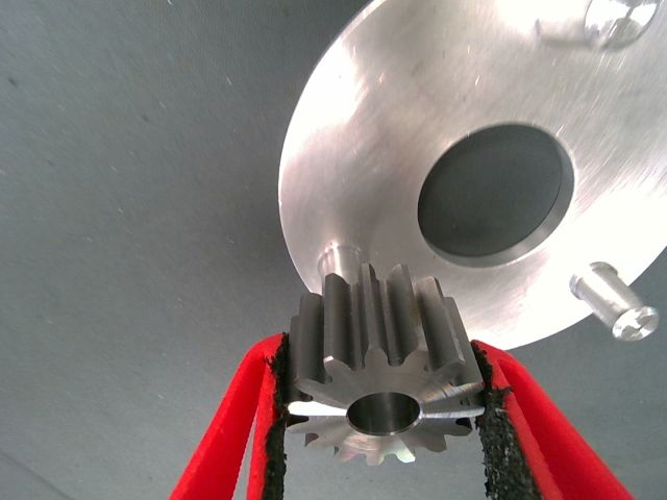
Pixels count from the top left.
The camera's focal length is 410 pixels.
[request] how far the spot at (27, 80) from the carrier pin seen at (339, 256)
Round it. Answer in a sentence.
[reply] Going straight from the spot at (27, 80) to the carrier pin seen at (339, 256) covers 10 cm.
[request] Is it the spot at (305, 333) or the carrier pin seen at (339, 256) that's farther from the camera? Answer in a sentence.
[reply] Of the two, the spot at (305, 333) and the carrier pin seen at (339, 256), the farther is the carrier pin seen at (339, 256).
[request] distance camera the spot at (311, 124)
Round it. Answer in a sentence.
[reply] Judging by eye, the spot at (311, 124) is 11 cm from the camera.
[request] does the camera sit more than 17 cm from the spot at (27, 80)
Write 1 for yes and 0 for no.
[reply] 0
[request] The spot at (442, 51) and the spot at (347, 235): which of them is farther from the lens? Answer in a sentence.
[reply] Of the spot at (442, 51) and the spot at (347, 235), the more distant from the viewpoint is the spot at (347, 235).
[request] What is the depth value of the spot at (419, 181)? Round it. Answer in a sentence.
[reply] From the lens, the spot at (419, 181) is about 12 cm away.
